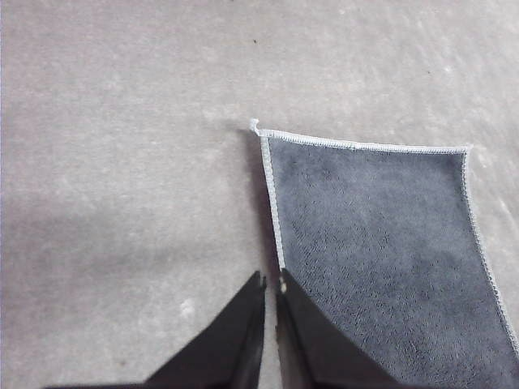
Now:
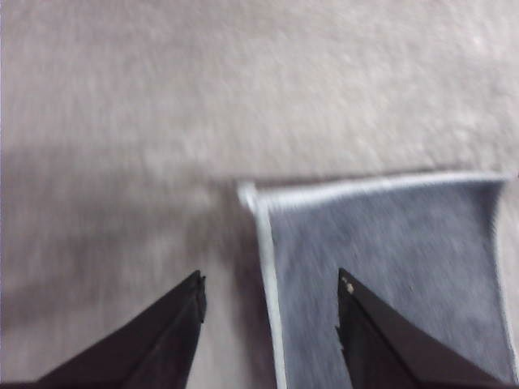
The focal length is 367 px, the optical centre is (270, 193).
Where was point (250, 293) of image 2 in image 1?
[262, 189]
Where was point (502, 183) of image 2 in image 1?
[461, 154]
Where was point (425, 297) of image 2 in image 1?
[396, 225]
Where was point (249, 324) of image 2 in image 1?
[260, 204]
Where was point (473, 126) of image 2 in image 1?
[445, 124]
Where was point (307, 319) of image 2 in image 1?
[299, 213]
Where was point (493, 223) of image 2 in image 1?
[465, 189]
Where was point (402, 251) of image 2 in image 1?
[374, 191]
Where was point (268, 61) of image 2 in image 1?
[275, 75]
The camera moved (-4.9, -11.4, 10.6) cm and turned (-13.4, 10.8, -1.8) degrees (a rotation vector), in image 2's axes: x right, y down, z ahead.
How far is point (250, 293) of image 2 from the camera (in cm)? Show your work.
Same point in image 1: (262, 189)
Lens distortion: small
Corrected for the turn = (262, 189) rotated by (13.4, -10.8, 1.8) degrees = (192, 99)
Shift in y = 99 − 293 = -194 px
Pixels from centre = 99 − 193 = -94 px
Depth = (focal length × move down − pixels from centre × move ahead) ÷ shift = (367 × (-11.4) − (-94) × 10.6) ÷ (-194) = (-4183.8 − (-996.4)) ÷ (-194) = -3187.4 ÷ (-194) = 16.4 cm
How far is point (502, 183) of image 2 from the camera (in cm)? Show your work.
Same point in image 1: (461, 154)
Lens distortion: small
Corrected for the turn = (461, 154) rotated by (13.4, -10.8, 1.8) degrees = (389, 75)
Shift in x = 389 − 502 = -113 px
Pixels from centre = 389 − 270 = 119 px
Depth = (focal length × move right − pixels from centre × move ahead) ÷ shift = (367 × (-4.9) − 119 × 10.6) ÷ (-113) = (-1798.3 − 1261.4) ÷ (-113) = -3059.7 ÷ (-113) = 27.1 cm
